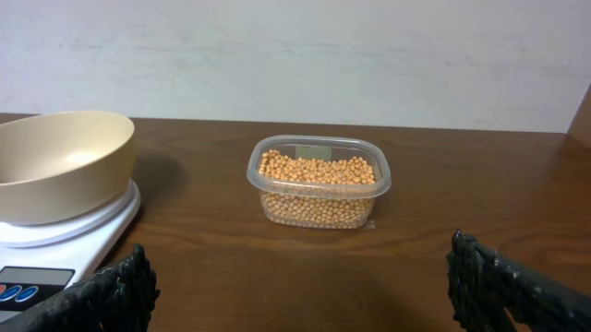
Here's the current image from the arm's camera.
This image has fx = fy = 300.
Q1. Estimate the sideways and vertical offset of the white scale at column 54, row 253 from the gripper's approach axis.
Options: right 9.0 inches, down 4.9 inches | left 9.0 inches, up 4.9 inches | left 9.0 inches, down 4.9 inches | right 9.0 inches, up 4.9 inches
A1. left 9.0 inches, down 4.9 inches

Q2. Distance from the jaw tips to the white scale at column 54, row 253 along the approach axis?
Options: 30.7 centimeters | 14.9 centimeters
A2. 14.9 centimeters

